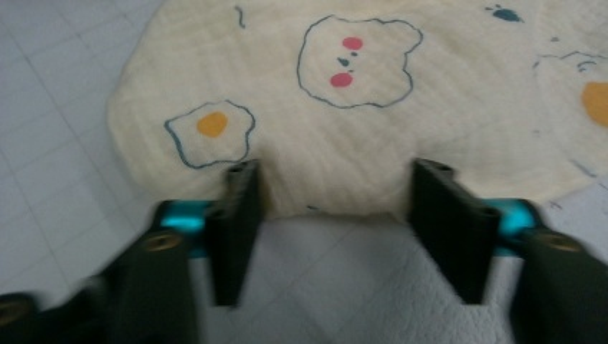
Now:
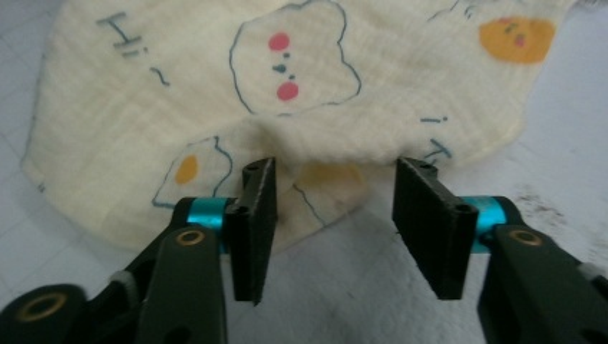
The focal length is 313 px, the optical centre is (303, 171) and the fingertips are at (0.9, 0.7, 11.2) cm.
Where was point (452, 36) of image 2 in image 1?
[550, 82]
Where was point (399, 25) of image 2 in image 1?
[473, 57]
